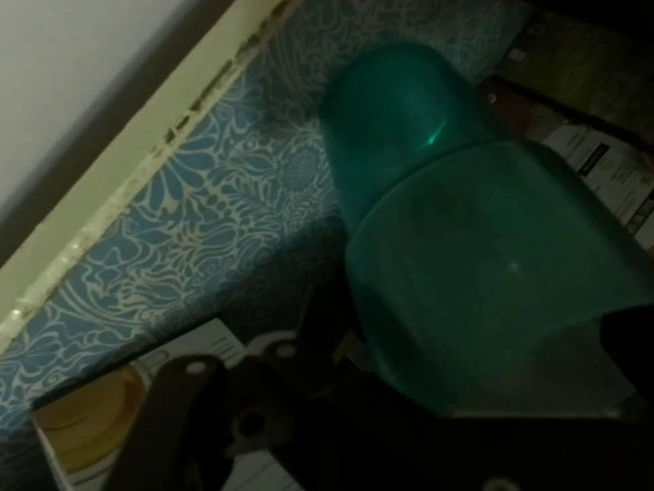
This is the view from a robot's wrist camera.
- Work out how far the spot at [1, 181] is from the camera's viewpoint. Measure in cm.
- I'd say 24.5 cm.
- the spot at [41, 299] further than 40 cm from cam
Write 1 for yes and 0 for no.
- 0
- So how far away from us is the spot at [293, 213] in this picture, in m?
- Roughly 0.238 m.
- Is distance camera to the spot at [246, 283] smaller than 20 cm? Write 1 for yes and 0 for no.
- 0
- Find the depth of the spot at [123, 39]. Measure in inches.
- Close to 9.6 in.
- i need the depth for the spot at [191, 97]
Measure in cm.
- The depth is 17.6 cm.
